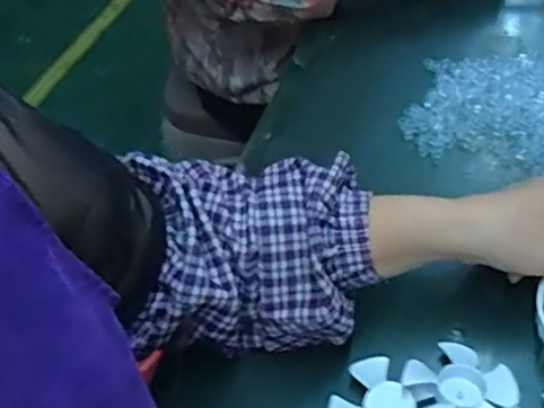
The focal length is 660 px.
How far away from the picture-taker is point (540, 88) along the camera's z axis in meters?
0.589

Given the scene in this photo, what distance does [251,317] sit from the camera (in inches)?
17.63

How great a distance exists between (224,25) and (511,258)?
0.551 m

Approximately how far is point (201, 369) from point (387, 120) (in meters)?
0.348

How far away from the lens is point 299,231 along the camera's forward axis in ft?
1.376

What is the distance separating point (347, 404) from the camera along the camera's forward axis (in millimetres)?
431

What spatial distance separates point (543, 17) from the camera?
699mm

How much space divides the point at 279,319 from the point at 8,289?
19.6 centimetres

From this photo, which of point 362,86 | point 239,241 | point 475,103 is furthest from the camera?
point 362,86

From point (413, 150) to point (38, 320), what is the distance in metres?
0.380

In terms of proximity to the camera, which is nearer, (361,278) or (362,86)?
(361,278)

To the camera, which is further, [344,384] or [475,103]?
[475,103]

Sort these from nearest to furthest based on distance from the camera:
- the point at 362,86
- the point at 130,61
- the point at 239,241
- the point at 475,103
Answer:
1. the point at 239,241
2. the point at 475,103
3. the point at 362,86
4. the point at 130,61

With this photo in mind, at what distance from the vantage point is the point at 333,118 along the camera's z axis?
731 millimetres

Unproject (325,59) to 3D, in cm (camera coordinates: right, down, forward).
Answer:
(5.9, -16.1, 72.8)

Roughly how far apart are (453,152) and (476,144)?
23mm

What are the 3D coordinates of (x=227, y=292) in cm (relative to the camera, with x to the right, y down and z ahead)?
(-2.4, 5.1, 41.5)

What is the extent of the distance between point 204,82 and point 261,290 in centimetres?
52.5

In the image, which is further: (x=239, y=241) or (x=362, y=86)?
(x=362, y=86)

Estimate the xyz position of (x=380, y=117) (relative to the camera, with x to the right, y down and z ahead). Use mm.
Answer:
(119, -94, 713)

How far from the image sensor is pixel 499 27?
702 millimetres

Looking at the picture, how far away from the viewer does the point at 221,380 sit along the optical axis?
0.476 meters

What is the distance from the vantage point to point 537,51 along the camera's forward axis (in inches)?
25.12
